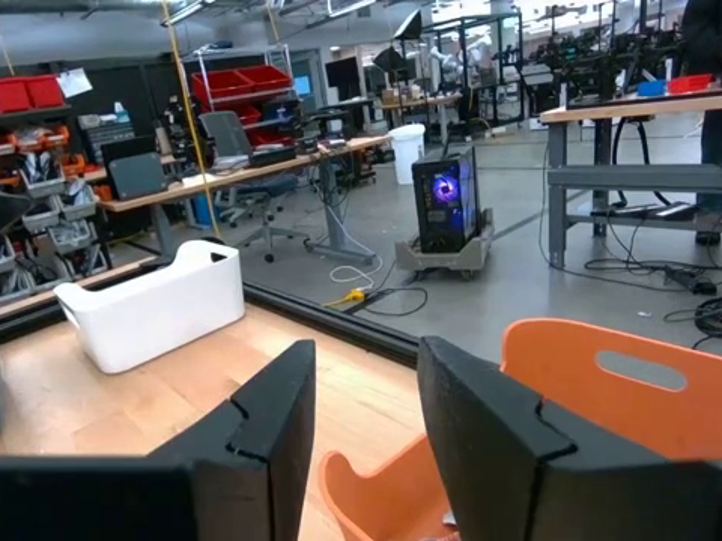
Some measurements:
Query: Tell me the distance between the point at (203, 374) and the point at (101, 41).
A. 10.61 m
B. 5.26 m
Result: B.
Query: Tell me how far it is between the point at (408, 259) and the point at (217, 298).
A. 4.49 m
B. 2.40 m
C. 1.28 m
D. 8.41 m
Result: B.
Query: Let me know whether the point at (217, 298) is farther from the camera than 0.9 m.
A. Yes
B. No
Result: B.
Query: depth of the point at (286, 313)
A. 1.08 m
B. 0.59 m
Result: B.
